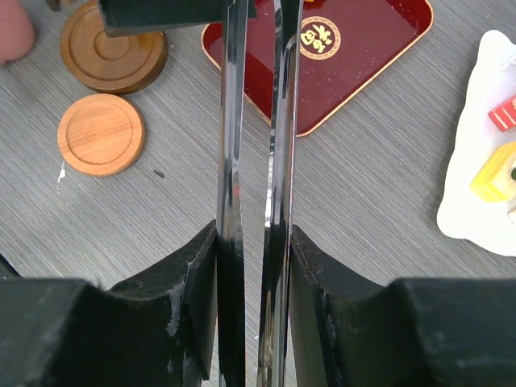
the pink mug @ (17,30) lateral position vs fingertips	248 mm to the left
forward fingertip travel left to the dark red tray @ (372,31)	306 mm
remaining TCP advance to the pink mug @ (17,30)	253 mm
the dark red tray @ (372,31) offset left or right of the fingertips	136 mm to the right
